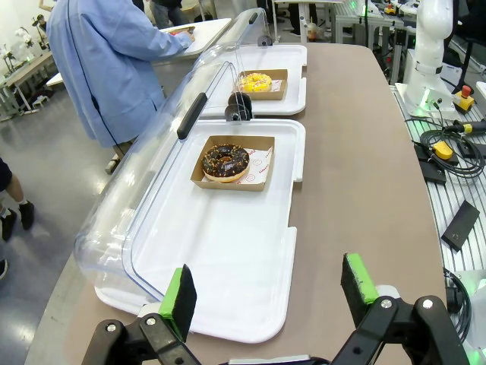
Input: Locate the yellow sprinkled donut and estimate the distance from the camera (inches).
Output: (255,81), 28.7 inches
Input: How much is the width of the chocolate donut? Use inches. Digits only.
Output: 3.6
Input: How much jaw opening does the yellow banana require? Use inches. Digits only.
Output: No yellow banana visible.
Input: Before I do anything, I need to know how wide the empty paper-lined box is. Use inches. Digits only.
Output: Not in frame.
